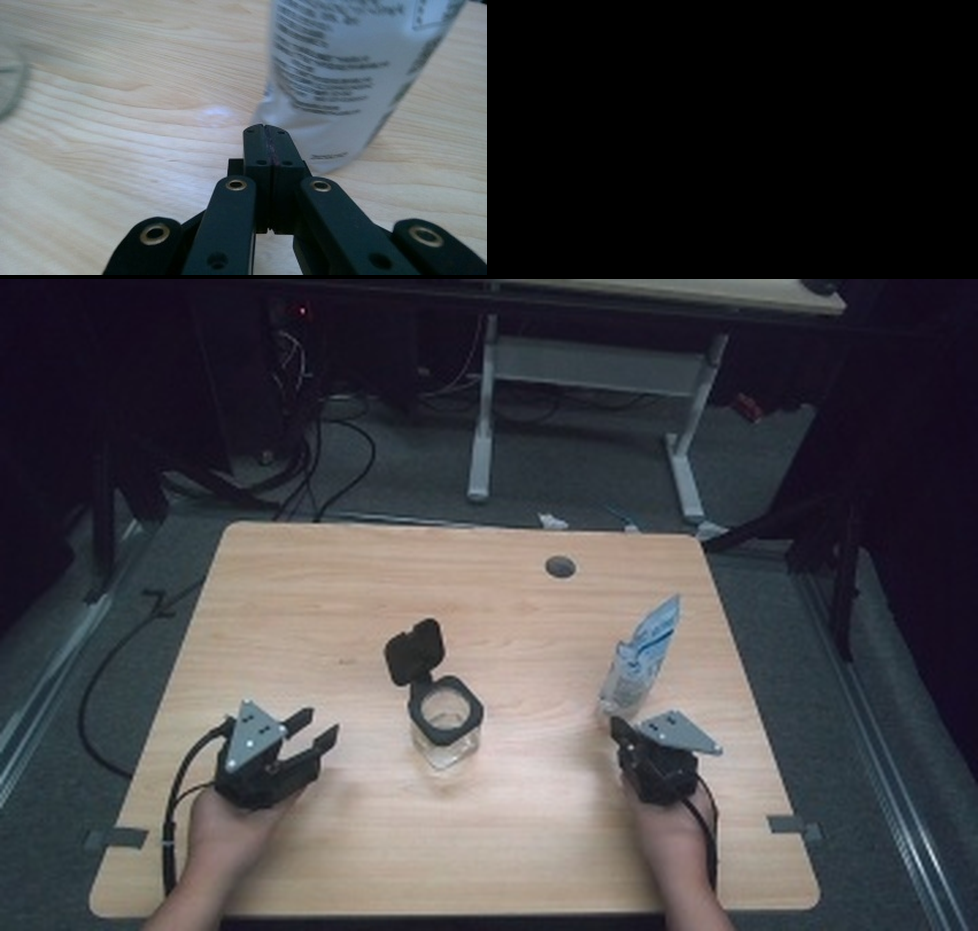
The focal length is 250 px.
If you measured straight from the surface at (433, 119) to the surface at (116, 164) with a ruler, what would you get, in centimetres? A rough figure will do.
22 cm

In three-dimensional space, how far apart are the surface at (199, 185) and the surface at (261, 225), in centimetres? A rough figure will do.
6 cm

Tell me how far into the scene the surface at (261, 225) sits, measured from the camera. Answer in centimetres. A rough figure will do.
8 cm

Assess if the surface at (199, 185) is at a larger distance from the camera than the surface at (474, 95).
No

Is the surface at (116, 164) less than 30 cm out from the lens?
Yes

Between the surface at (474, 95) and the surface at (206, 49), what's the distance, in centimetres? A rough figure will do.
23 cm

